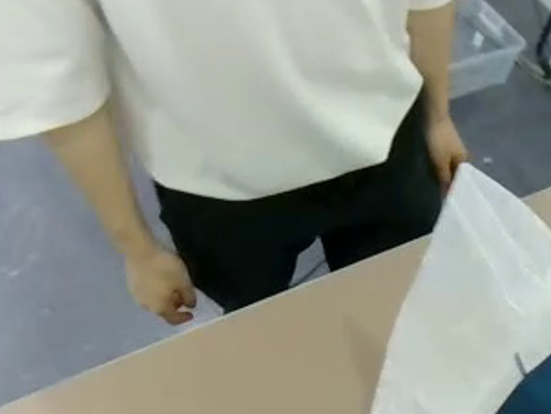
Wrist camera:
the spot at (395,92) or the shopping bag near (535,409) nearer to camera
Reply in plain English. Looks like the shopping bag near (535,409).
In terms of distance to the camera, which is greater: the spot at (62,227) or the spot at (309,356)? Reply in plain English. My answer is the spot at (62,227).
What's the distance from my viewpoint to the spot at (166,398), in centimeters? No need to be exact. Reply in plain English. Approximately 53 cm.
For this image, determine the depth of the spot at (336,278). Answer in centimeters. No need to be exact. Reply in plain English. I'd estimate 60 cm.
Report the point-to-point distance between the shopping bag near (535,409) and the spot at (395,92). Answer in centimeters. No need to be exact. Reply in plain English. I'd say 47 cm.
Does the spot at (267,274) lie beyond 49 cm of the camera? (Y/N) Y
